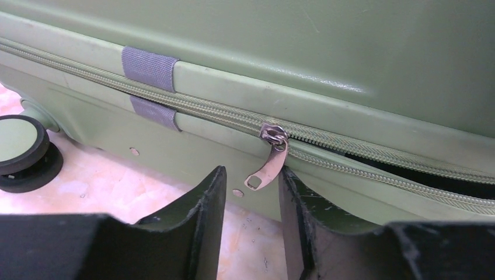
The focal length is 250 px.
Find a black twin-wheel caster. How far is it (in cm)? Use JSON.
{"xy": [31, 160], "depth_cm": 20.9}
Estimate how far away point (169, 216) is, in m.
0.076
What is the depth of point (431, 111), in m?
0.095
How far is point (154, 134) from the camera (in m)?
0.176
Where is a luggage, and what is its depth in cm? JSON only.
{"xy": [339, 88], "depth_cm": 10.3}
